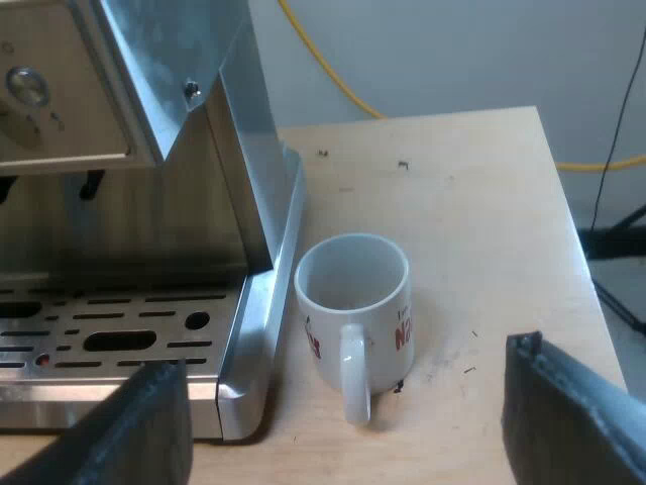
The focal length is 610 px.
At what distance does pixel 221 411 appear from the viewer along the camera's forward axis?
0.426 meters

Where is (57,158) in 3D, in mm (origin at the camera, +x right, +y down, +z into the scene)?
(-144, -50, 325)

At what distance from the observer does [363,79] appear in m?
1.407

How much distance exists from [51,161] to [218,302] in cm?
18.9

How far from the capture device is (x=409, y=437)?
439mm

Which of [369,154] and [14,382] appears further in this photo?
[369,154]

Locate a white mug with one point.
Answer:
[354, 303]

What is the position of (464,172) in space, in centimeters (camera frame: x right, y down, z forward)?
(14.3, -8.8, 66.8)

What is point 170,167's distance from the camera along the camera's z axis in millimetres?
458

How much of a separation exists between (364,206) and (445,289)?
14.8 cm

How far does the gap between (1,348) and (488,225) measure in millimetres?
433

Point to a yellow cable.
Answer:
(331,72)

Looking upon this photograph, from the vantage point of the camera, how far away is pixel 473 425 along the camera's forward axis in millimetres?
439

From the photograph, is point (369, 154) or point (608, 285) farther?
point (608, 285)

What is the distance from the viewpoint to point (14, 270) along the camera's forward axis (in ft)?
1.761

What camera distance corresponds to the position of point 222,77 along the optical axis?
0.420 metres

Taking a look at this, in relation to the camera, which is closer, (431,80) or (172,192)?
(172,192)

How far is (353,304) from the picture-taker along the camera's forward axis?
0.487m

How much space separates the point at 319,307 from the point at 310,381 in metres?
0.099
